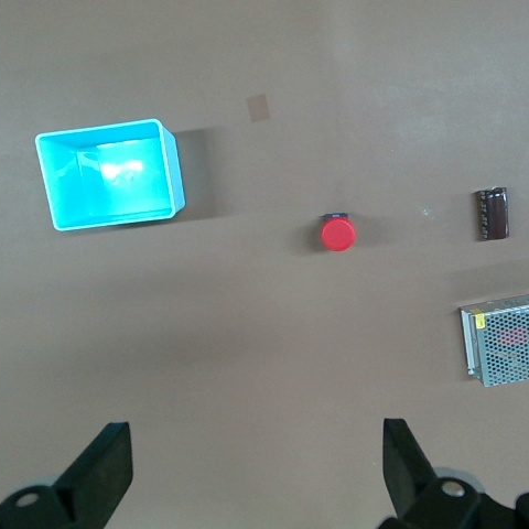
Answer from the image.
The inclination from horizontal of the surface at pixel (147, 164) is 1 degree.
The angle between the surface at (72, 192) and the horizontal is 85 degrees.
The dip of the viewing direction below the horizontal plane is 78 degrees.
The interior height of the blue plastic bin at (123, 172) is 67 mm.
